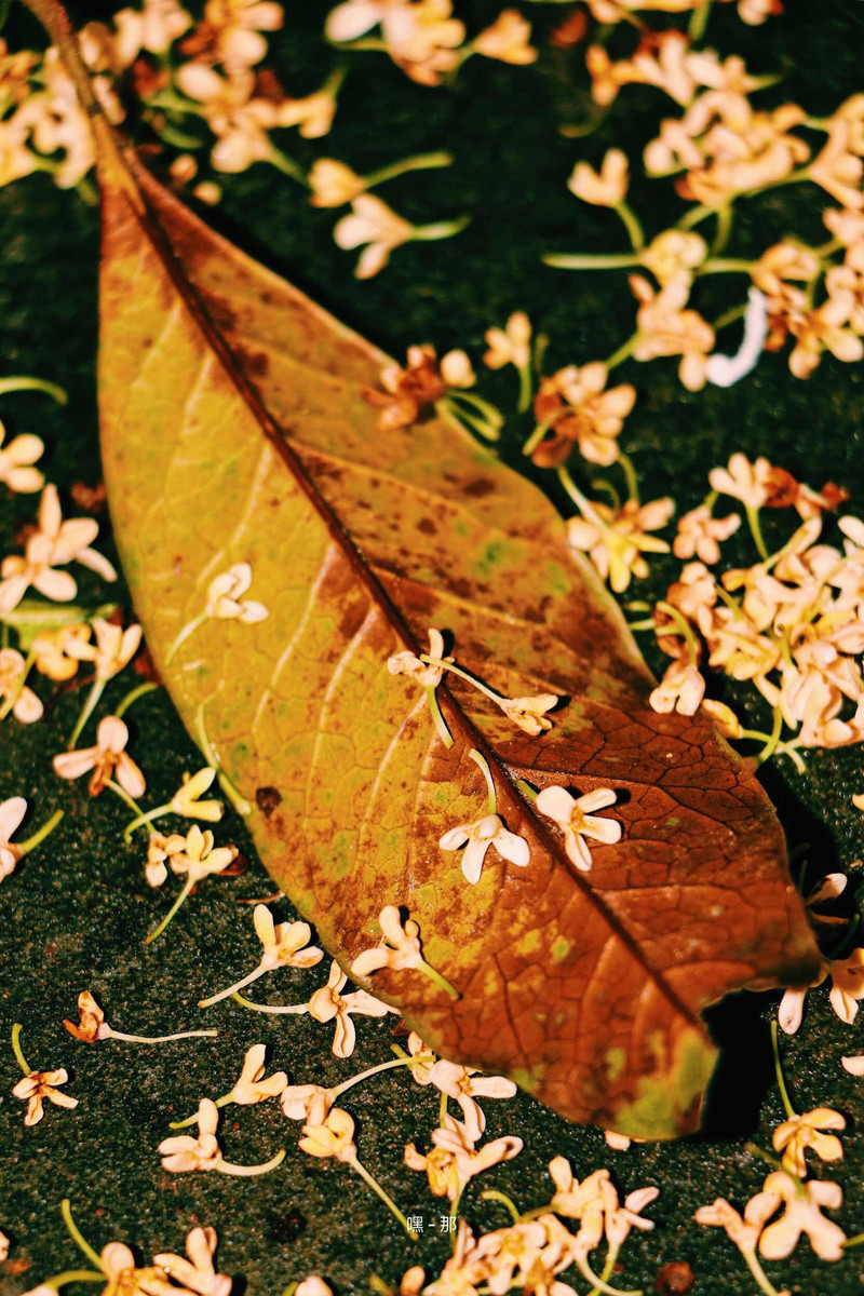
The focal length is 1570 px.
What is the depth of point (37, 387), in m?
0.141
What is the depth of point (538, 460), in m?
0.135
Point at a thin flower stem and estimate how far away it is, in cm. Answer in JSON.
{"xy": [162, 1037], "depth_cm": 12.2}
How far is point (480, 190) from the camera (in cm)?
14.6
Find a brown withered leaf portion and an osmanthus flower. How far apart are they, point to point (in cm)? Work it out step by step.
Brown withered leaf portion: at (364, 731), depth ~ 11.5 cm
Osmanthus flower: at (103, 1029), depth ~ 12.2 cm
Difference across the image ~ 3.1 cm
Depth difference = 12.2 - 11.5 = 0.7 cm
Total distance = sqrt(difference across the image**2 + depth difference**2) = sqrt(3.1**2 + 0.7**2) = 3.2 cm
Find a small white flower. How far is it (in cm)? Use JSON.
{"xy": [579, 819], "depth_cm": 11.0}
